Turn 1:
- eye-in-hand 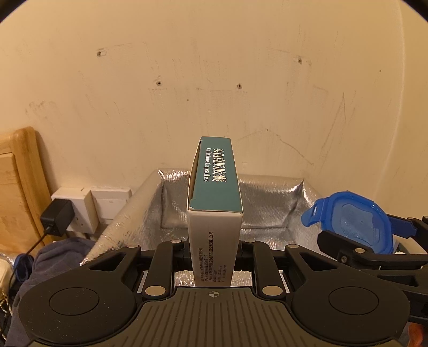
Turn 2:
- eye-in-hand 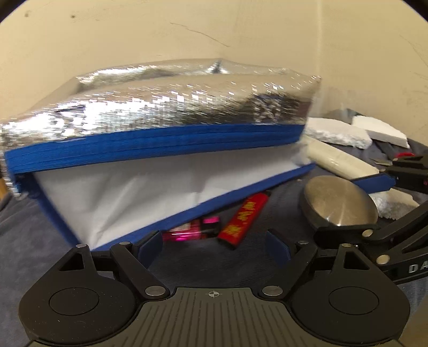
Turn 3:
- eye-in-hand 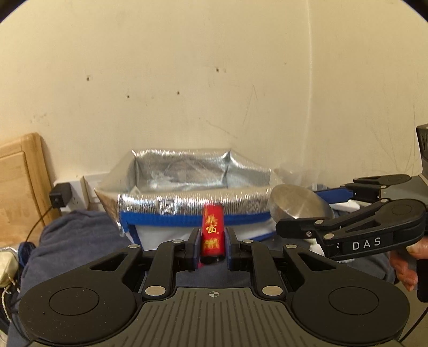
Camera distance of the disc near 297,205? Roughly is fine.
19cm
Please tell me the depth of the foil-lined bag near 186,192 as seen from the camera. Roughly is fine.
27cm
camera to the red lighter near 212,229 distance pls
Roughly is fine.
14cm
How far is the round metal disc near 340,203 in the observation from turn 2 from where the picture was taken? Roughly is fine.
14cm
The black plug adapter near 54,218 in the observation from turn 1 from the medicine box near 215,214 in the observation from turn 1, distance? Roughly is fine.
32cm
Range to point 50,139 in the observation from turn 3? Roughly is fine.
38cm
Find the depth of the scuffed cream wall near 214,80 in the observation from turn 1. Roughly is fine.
27cm
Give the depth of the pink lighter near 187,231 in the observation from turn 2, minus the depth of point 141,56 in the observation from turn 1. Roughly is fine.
-7cm
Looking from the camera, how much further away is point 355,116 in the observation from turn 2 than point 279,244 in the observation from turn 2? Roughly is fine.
19cm
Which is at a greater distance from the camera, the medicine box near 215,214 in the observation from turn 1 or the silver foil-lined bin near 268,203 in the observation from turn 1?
The silver foil-lined bin
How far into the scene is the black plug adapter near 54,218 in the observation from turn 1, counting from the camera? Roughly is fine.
24cm
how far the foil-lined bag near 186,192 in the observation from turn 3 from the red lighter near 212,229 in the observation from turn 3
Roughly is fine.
14cm
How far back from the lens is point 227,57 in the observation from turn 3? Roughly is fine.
44cm
